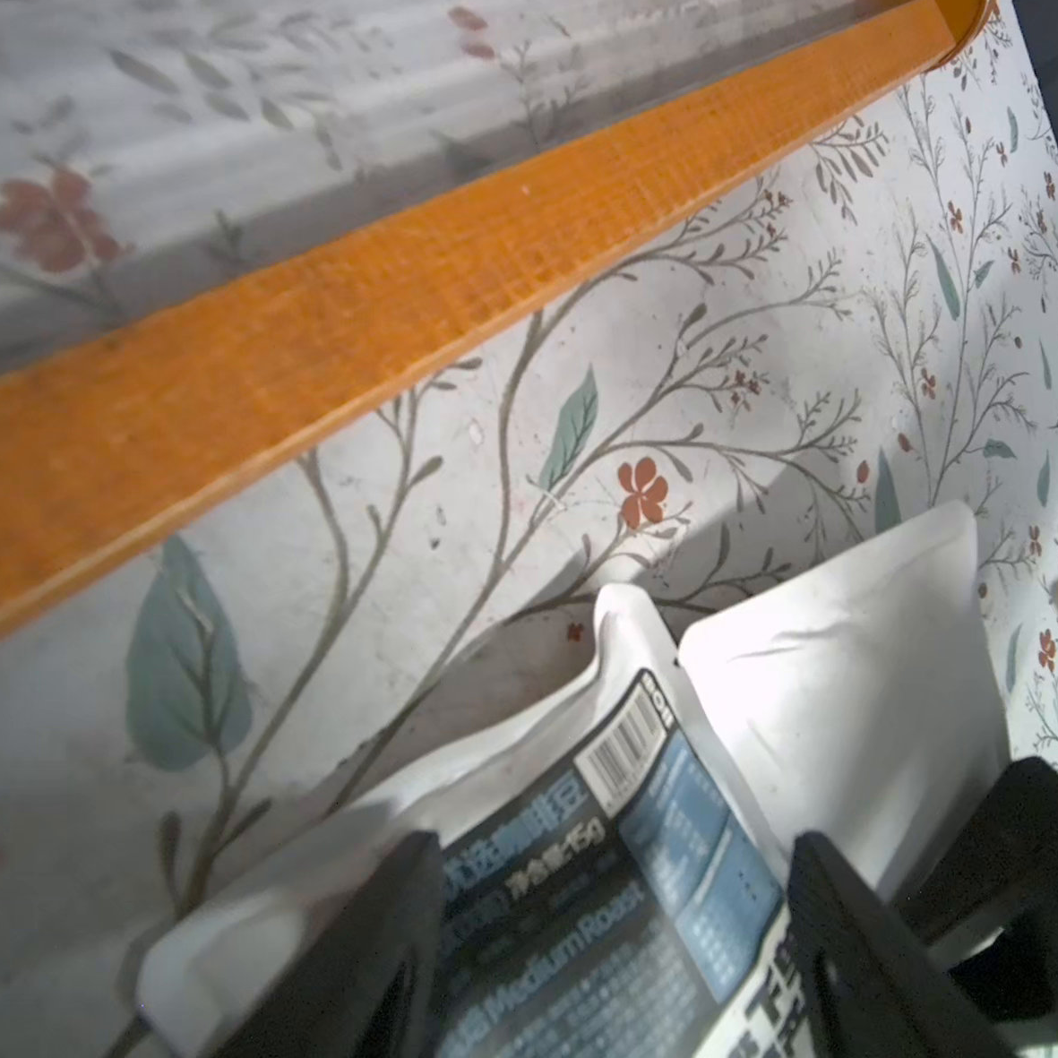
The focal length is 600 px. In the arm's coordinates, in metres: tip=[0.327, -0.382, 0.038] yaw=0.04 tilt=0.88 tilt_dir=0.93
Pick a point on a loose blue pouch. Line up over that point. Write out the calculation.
Loose blue pouch: pixel (590, 923)
Where the gripper would land: (557, 835)
Gap right in the picture ≈ 0.006 m
Gap up in the picture ≈ -0.014 m
Picture right, in the arm's axes = (cos(yaw), sin(yaw)) = (cos(0.04), sin(0.04)) = (0.999, 0.040)
Picture up, in the arm's axes = (-sin(yaw), cos(yaw)) = (-0.040, 0.999)
Move = gap right × picture right + gap up × picture up = 0.006 × (0.999, 0.040) + (-0.014) × (-0.040, 0.999) = (0.007, -0.014) m
Goal = tip + move = (0.327, -0.382) + (0.007, -0.014) = (0.334, -0.396) m
Distance to move = √(0.007² + (-0.014)²) = 0.016 m
Already lined up (within 0.02 m)? 0.016 < 0.02, so yes
